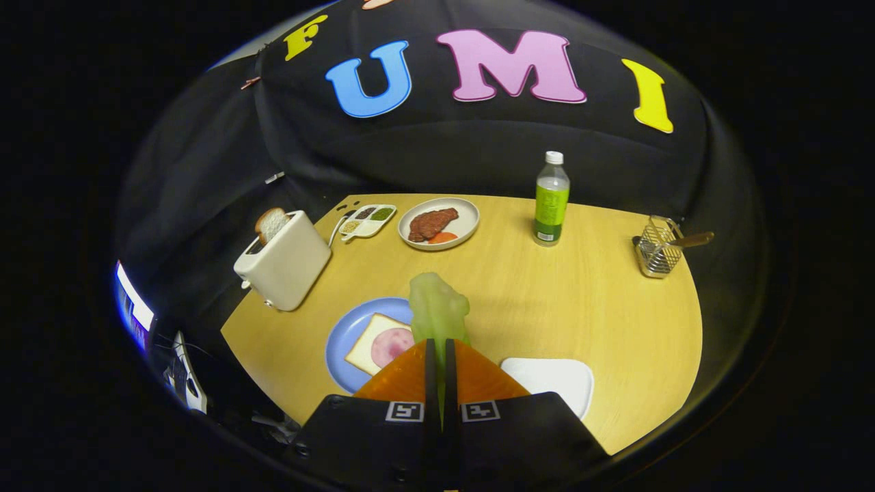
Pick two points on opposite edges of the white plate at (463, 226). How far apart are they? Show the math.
Physical size ≈ 20.2 cm
Edges: (398, 229), (478, 219)
Size in pixels = √((478 - 398)² + (229 - 219)²) = 81 px
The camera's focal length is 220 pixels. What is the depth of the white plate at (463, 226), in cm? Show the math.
Depth = focal length · physical size / size in pixels = 220 · 20.2 / 81 = 54.9 cm
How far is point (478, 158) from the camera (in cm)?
59.7
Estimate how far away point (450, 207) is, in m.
0.596
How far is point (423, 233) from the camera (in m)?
0.506
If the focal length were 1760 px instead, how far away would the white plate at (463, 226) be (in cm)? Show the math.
Depth = focal length · physical size / size in pixels = 1760 · 20.2 / 81 = 438.9 cm
